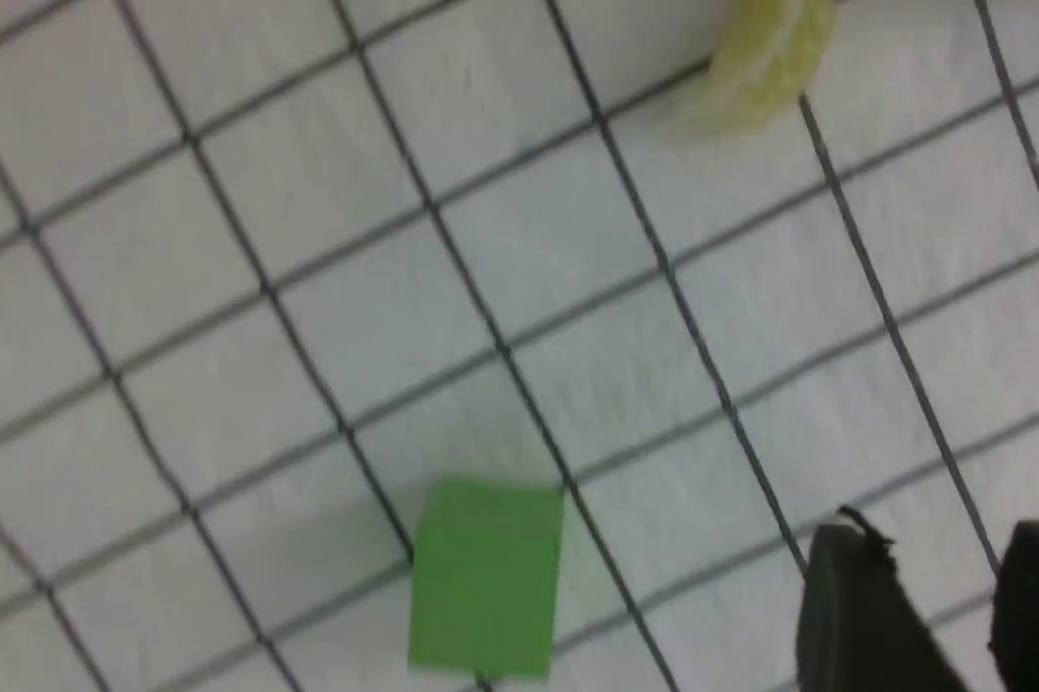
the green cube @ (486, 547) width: 3.2 centimetres
